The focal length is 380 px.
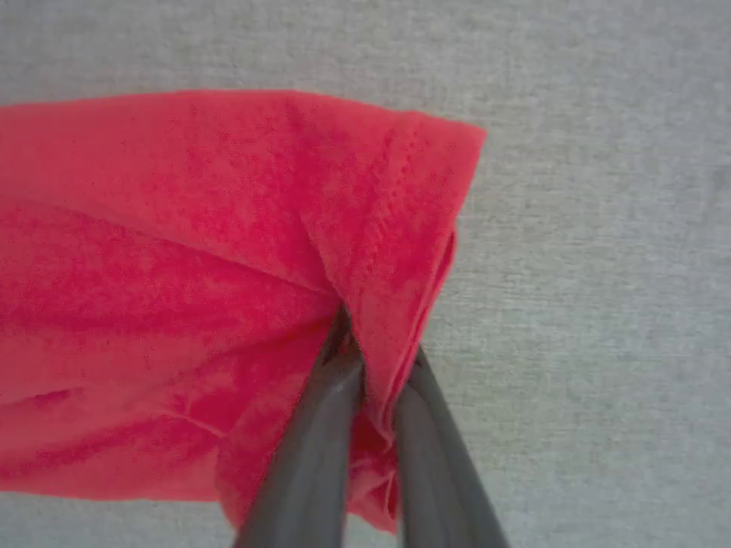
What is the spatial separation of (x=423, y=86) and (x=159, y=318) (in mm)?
96

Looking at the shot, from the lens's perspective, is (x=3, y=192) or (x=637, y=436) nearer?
(x=3, y=192)

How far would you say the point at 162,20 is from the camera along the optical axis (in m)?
0.096

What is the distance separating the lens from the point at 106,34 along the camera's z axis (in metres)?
0.095

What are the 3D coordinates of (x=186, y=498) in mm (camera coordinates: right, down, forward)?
(-55, 70, 114)

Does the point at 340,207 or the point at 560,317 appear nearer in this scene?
the point at 340,207

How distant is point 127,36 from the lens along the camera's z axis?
0.096 meters

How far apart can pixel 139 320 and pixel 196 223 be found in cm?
3.3

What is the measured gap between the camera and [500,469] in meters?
0.118

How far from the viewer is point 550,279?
0.109m

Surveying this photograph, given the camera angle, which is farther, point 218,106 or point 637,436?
point 637,436

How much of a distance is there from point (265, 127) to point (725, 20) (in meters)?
0.134

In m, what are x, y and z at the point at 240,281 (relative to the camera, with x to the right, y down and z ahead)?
(-0.033, 0.002, 0.100)

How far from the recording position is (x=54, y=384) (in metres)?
0.102

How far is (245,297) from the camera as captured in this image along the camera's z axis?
10.0 centimetres

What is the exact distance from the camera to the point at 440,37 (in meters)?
0.099

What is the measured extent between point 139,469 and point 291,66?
126 millimetres

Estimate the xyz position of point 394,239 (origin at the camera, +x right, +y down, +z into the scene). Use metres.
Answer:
(0.007, -0.008, 0.084)

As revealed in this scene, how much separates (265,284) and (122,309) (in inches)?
1.61

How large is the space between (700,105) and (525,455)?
11.5 centimetres

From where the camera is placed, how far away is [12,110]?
0.095m
